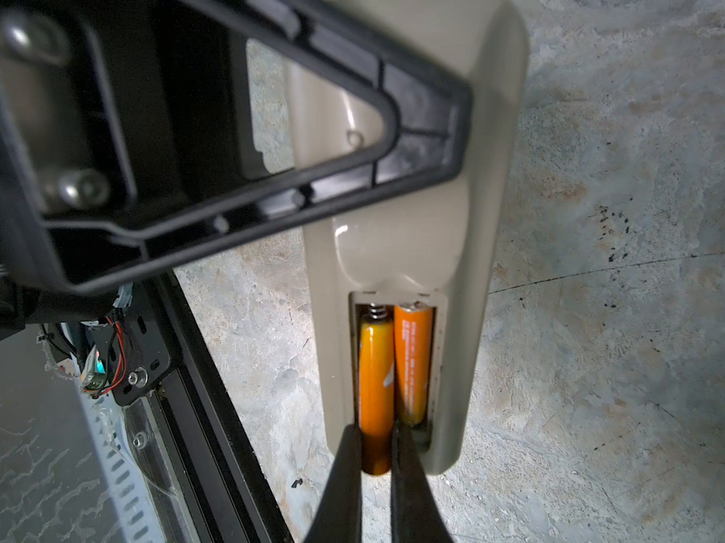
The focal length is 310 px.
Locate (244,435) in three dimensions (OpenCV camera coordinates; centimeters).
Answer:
(-9.0, 11.9, 24.3)

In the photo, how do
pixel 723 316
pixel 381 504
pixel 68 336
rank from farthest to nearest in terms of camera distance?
pixel 68 336 → pixel 723 316 → pixel 381 504

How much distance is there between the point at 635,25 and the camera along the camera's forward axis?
17.8 centimetres

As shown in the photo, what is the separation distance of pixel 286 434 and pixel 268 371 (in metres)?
0.045

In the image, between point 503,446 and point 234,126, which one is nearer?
point 234,126

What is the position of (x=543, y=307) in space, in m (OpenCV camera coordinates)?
(0.110, 0.021, 0.182)

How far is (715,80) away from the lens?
0.163 m

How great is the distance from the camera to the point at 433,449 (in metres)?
0.101

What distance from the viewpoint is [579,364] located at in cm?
17.3

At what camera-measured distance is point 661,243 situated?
6.49 inches

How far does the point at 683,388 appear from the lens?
15.6 cm

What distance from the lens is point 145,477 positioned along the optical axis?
0.264 m

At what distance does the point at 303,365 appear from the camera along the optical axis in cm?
23.0

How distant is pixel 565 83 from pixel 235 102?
0.208m

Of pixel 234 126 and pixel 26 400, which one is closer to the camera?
pixel 234 126

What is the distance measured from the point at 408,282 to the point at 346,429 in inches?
1.87

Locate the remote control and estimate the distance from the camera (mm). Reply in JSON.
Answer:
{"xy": [403, 225], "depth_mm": 67}

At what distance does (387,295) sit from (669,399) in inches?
7.42
